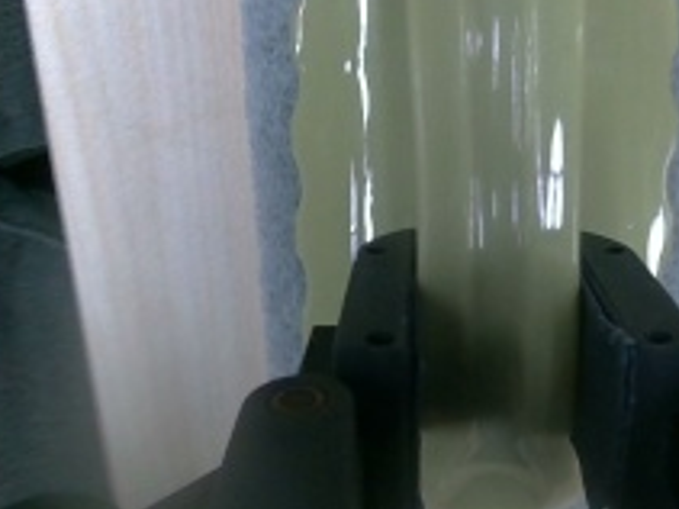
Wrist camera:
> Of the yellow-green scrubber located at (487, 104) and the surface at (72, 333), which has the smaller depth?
yellow-green scrubber located at (487, 104)
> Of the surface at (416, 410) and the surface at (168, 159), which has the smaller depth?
surface at (416, 410)
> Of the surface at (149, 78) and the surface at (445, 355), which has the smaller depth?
surface at (445, 355)
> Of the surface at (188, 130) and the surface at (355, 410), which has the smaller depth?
surface at (355, 410)
